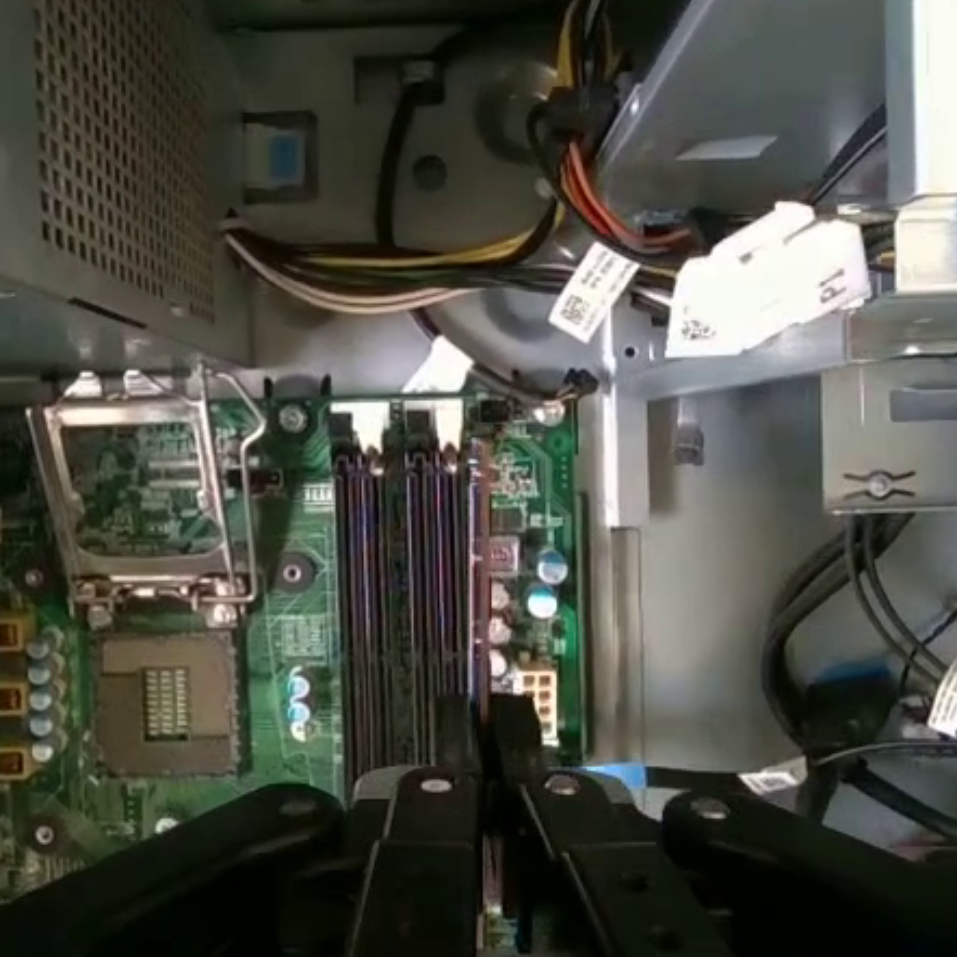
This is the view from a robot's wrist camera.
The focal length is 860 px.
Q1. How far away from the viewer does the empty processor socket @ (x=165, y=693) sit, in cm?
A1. 24.4 centimetres

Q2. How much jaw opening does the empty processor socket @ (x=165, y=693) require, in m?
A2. 0.040 metres

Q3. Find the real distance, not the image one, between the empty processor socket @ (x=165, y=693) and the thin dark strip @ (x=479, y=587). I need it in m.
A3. 0.095 metres

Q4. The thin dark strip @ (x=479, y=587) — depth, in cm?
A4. 24.0 centimetres

